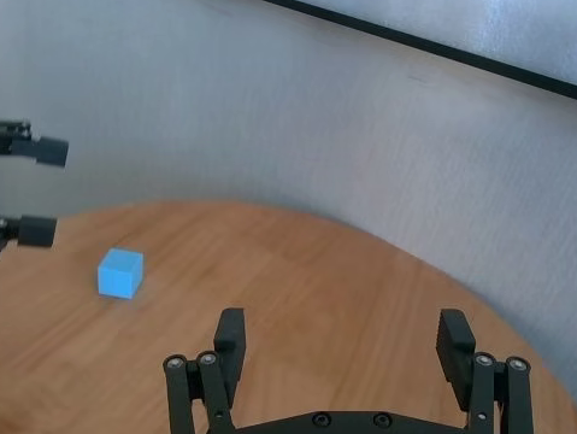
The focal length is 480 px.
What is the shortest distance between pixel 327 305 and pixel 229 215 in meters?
0.183

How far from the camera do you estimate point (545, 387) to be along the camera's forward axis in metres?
0.428

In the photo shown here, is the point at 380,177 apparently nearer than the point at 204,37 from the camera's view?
Yes

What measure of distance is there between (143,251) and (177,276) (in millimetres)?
53

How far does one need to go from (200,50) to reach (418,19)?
351 millimetres

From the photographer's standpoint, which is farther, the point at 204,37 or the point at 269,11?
the point at 204,37

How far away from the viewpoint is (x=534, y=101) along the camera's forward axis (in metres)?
0.442

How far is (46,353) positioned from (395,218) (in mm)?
394

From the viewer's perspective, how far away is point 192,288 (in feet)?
1.537

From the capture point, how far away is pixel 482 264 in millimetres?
531

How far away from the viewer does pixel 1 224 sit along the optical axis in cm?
26.2

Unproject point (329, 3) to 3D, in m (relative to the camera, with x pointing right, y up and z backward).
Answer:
(0.046, 0.240, -0.521)

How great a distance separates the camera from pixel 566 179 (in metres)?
0.447

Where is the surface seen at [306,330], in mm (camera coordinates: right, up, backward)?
(17, -105, -445)

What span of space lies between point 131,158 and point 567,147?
72.5 cm

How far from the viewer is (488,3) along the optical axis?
422mm

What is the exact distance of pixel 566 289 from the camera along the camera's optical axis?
48.1 cm

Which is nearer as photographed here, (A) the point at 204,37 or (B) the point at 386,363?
(B) the point at 386,363

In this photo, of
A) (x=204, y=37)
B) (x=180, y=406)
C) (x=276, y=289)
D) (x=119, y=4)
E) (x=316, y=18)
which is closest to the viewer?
(x=180, y=406)

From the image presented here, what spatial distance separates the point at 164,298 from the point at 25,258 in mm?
141

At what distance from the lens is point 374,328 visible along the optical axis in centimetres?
46.2

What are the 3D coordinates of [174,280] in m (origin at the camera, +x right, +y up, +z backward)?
(-0.112, -0.062, -0.474)

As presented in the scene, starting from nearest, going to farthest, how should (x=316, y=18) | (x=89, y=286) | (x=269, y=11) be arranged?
(x=89, y=286) → (x=316, y=18) → (x=269, y=11)
